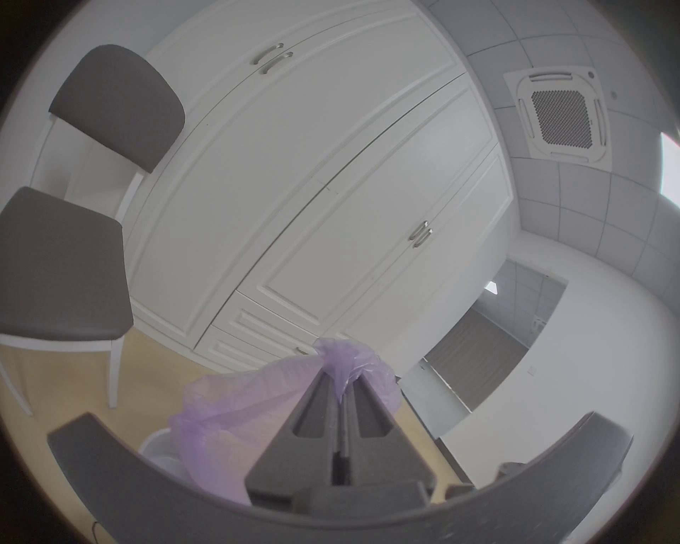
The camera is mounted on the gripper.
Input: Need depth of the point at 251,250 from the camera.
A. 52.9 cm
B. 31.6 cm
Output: A. 52.9 cm
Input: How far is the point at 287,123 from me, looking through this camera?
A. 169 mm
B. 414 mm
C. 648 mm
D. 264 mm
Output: B. 414 mm
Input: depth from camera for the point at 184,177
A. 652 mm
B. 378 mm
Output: B. 378 mm
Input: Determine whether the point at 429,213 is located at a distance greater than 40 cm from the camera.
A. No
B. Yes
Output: B. Yes
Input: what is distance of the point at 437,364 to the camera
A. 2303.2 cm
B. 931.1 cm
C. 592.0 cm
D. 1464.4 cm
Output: C. 592.0 cm
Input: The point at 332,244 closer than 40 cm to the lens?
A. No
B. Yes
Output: A. No
